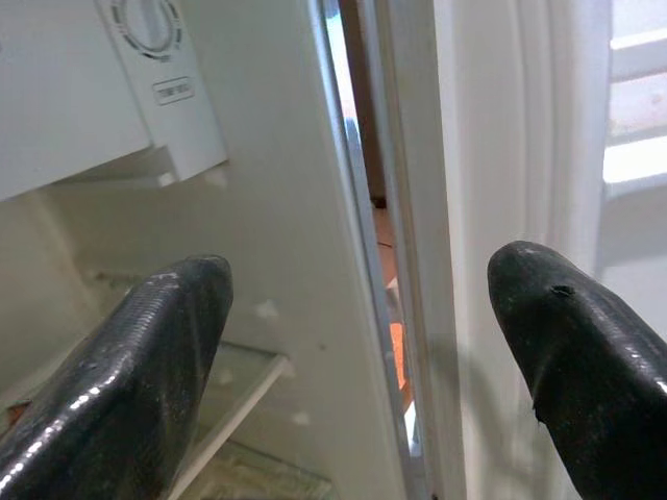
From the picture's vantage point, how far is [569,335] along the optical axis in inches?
2.74

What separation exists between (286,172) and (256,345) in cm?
18.7

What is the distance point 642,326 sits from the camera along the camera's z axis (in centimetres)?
6.4

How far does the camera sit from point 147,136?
0.770 feet

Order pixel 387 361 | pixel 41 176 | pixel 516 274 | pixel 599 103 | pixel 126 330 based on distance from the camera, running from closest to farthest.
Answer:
pixel 126 330, pixel 516 274, pixel 599 103, pixel 41 176, pixel 387 361

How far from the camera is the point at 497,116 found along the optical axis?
0.18m

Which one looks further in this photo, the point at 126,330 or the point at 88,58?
the point at 88,58

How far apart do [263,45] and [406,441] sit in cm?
34.1

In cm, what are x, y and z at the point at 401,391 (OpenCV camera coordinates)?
(5.6, 12.0, 35.1)

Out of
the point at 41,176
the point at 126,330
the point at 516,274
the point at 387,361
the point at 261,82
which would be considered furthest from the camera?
the point at 387,361

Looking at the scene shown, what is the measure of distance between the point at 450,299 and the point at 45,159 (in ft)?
0.78

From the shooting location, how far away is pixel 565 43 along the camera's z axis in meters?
0.14

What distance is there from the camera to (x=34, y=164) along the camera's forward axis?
190 mm

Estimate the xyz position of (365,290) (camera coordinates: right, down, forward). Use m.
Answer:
(0.023, 0.031, 0.306)

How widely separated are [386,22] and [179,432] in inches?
8.01

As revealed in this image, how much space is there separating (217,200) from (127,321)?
0.26 meters

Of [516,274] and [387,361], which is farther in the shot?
[387,361]

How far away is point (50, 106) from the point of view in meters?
0.19

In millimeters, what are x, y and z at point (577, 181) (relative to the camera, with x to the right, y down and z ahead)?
(94, -25, 161)

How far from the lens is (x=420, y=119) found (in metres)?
0.22

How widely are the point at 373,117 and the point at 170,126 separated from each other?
11.8cm

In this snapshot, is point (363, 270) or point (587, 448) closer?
point (587, 448)

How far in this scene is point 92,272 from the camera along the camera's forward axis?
0.46 meters
